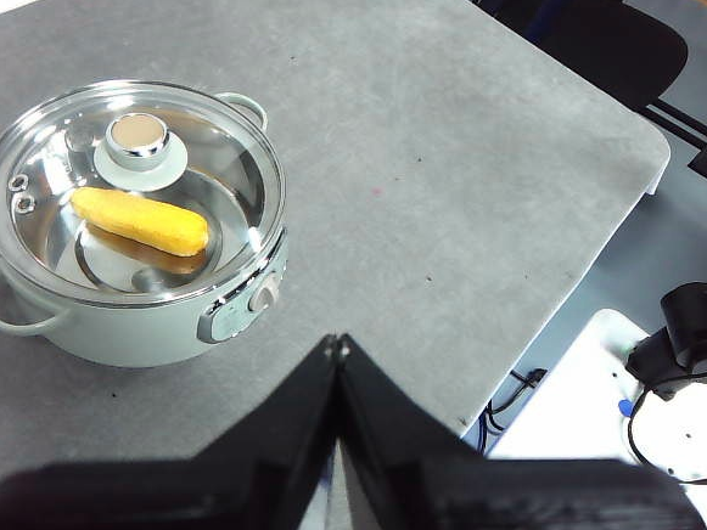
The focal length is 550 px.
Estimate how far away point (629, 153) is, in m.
0.823
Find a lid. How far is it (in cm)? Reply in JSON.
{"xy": [163, 142], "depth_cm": 42.7}
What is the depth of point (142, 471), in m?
0.057
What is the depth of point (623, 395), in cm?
59.5
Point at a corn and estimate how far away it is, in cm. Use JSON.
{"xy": [172, 229], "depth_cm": 48.8}
